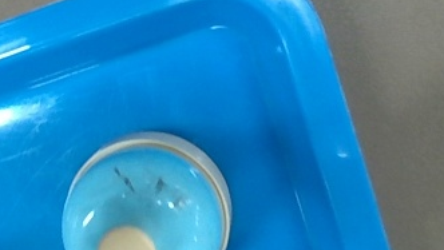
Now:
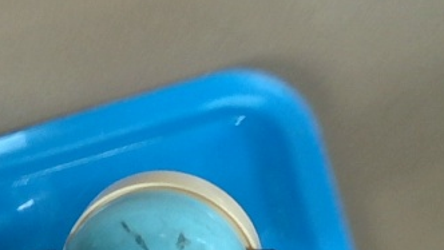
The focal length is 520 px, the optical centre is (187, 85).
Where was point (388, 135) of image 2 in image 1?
[425, 43]
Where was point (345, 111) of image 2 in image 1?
[368, 13]
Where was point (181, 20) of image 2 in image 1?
out of view
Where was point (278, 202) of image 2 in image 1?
[282, 131]
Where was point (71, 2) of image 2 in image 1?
out of view
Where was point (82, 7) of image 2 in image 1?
out of view
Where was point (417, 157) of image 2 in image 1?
out of view
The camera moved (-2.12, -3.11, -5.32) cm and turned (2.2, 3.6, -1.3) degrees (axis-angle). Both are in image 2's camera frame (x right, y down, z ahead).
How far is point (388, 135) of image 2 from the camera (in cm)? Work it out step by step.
In image 1: (425, 43)
Lens distortion: small
Without the rotation = (425, 43) rotated by (-2.2, -3.6, 1.3) degrees = (387, 69)
Parallax in y = 69 - 135 = -66 px
Pixels from centre = 69 - 85 = -16 px
Depth = (focal length · move down - pixels from centre · move ahead) / parallax = (520 · (-3.11) - (-16) · (-5.32)) / (-66) = (-1617.2 - 85.12) / (-66) = -1702.32 / (-66) = 25.8 cm
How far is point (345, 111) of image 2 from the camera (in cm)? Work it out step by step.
In image 1: (368, 13)
Lens distortion: small
Without the rotation = (368, 13) rotated by (-2.2, -3.6, 1.3) degrees = (333, 38)
Parallax in y = 38 - 111 = -73 px
Pixels from centre = 38 - 85 = -47 px
Depth = (focal length · move down - pixels from centre · move ahead) / parallax = (520 · (-3.11) - (-47) · (-5.32)) / (-73) = (-1617.2 - 250.04) / (-73) = -1867.24 / (-73) = 25.6 cm
